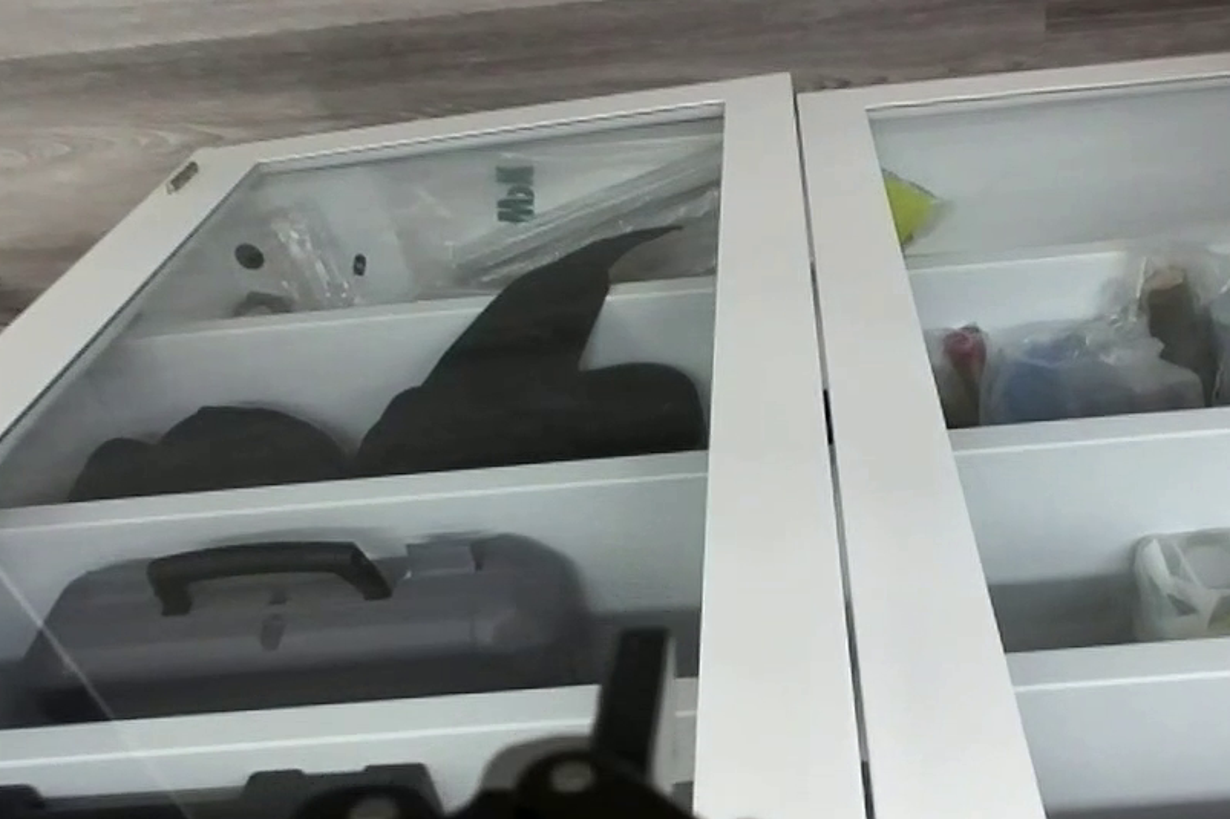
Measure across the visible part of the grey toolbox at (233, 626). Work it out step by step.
True size ~ 33.9 cm
Edge pixels: (33, 641), (582, 602)
Size in pixels = sqrt((582 - 33)**2 + (641 - 602)**2) = 550 px
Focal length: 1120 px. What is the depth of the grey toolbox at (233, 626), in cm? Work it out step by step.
Distance = focal length * true size / size in pixels = 1120 * 33.9 / 550 = 69.0 cm
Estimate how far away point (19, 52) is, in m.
1.21
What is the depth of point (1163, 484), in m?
0.73
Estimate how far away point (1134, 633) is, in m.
0.77
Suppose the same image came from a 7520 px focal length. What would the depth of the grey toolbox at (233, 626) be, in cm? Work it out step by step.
Distance = focal length * true size / size in pixels = 7520 * 33.9 / 550 = 463.5 cm
